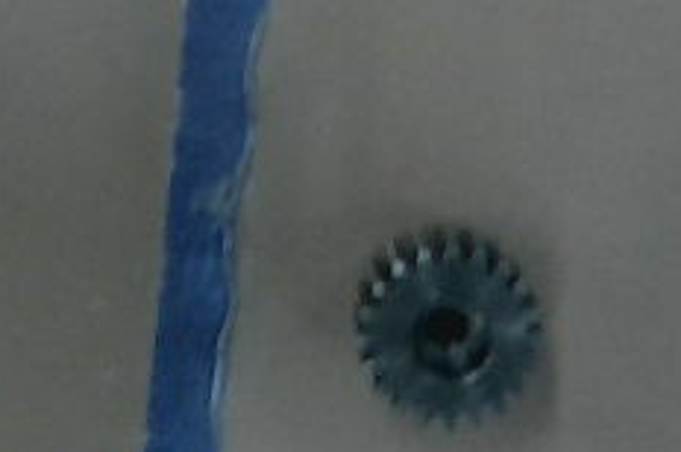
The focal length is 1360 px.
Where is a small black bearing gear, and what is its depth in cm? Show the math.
Position in the image: (447, 318)
Edge pixels: (427, 233), (467, 414)
Size in the image = sqrt((467 - 427)^2 + (414 - 233)^2) = 185 px
True size ≈ 2.2 cm
Depth = focal length * true size / size in the image = 1360 * 2.2 / 185 = 16.2 cm
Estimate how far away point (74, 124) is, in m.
0.166
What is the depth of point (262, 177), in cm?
16.6
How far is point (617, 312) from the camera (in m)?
0.168
